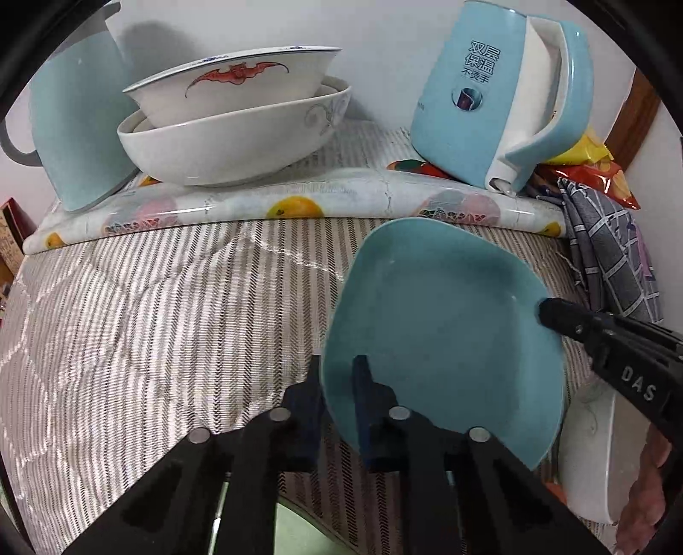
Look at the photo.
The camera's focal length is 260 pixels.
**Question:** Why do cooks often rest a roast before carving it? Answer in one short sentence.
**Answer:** Resting helps the meat keep more of its juices when it is cut.

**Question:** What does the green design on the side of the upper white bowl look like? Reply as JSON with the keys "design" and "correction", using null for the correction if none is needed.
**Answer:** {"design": "a bat-like shape with spread wings", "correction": "The design is red, not green."}

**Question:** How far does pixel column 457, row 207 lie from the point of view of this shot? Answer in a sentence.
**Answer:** Measured from the camera, pixel column 457, row 207 is 6.8 in away.

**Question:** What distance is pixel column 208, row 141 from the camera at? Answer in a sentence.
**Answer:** The distance from the camera to pixel column 208, row 141 is 4.5 in.

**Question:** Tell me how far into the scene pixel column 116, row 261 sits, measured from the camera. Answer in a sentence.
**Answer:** The distance from the camera to pixel column 116, row 261 comes out to 5.8 in.

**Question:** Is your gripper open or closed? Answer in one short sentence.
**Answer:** My gripper is partly open, with a gap between its two dark fingers.

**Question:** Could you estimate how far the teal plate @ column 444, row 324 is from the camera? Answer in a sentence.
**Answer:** The depth of the teal plate @ column 444, row 324 is 5.8 in.

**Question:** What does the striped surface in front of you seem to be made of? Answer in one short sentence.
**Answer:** It seems to be made of quilted fabric.

